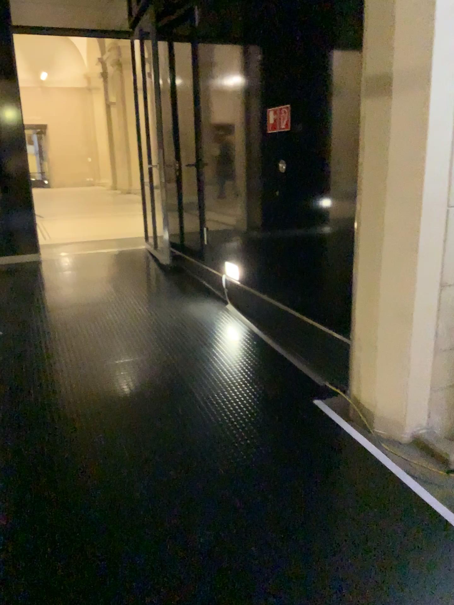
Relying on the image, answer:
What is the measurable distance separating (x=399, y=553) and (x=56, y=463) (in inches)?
60.4

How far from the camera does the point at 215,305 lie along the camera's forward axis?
4523mm

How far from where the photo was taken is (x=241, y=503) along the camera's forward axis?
2123 millimetres

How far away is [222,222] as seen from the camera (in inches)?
185

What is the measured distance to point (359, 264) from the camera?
268 cm

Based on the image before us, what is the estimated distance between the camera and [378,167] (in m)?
2.47

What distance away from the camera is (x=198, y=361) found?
3.43 m

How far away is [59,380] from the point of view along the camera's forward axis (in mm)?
3121

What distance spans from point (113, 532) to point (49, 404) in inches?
42.8

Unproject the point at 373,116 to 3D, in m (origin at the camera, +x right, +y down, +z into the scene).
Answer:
(0.71, -0.86, 2.43)

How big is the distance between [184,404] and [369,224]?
141 centimetres

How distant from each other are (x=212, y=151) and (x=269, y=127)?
127cm

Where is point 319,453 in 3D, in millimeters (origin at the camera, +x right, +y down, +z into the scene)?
(449, 762, 2438)

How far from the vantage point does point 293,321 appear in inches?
137

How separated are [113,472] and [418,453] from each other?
60.6 inches

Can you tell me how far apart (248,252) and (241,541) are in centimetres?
258

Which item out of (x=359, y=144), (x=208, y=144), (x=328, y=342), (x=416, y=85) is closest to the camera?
(x=416, y=85)

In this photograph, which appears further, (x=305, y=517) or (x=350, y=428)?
(x=350, y=428)

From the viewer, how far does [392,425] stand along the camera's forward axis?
2.74 metres

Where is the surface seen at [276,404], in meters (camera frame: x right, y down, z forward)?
(0.29, 0.62, 2.88)

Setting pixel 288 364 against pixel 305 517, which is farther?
pixel 288 364

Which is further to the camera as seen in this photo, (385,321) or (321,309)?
(321,309)

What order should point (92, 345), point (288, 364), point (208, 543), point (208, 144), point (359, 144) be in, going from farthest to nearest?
point (208, 144) > point (92, 345) > point (288, 364) > point (359, 144) > point (208, 543)
